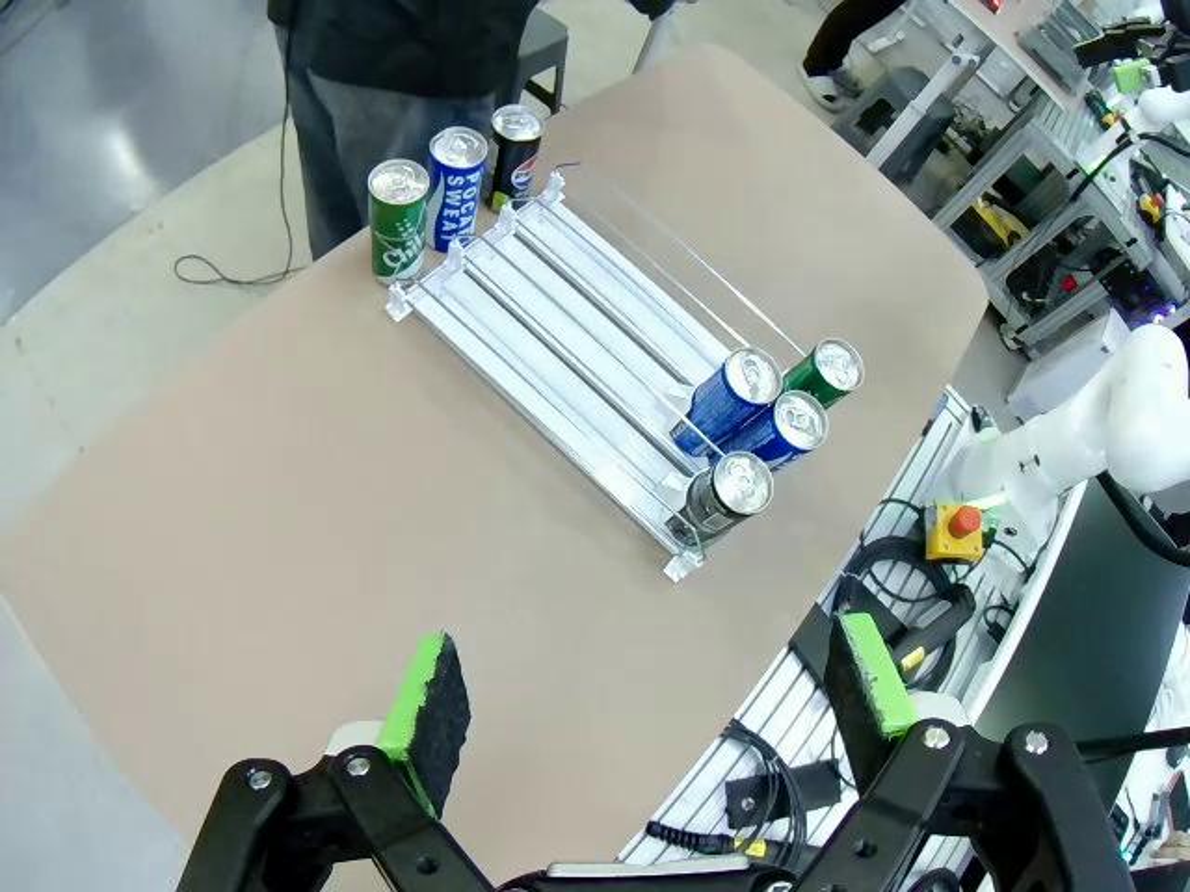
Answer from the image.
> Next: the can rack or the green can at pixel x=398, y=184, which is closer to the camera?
green can
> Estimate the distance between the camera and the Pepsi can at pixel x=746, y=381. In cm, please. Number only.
53.5
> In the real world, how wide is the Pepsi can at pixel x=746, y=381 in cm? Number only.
4.9
